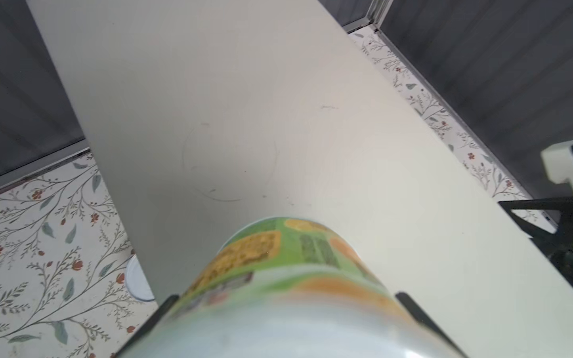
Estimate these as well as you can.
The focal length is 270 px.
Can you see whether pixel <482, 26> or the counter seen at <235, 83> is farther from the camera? Pixel <482, 26>
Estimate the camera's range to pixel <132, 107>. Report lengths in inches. Roughly 6.9 in
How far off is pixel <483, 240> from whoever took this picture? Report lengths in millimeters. Roughly 178 mm
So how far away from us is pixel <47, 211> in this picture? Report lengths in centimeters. Roughly 47.1 cm
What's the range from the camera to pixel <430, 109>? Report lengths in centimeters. Roughly 66.0 cm
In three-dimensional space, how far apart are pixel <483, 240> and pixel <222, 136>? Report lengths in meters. Roughly 0.183 m
